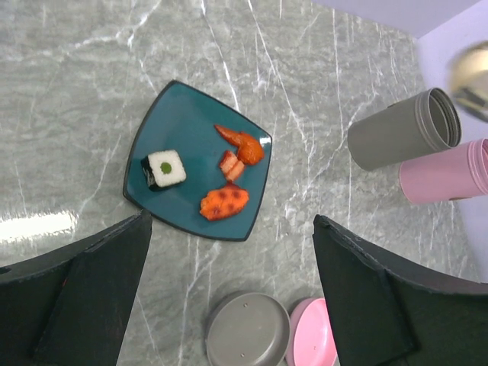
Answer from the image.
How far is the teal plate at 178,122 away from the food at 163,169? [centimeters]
7.7
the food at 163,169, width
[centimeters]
4.5
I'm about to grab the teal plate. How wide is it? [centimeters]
18.7
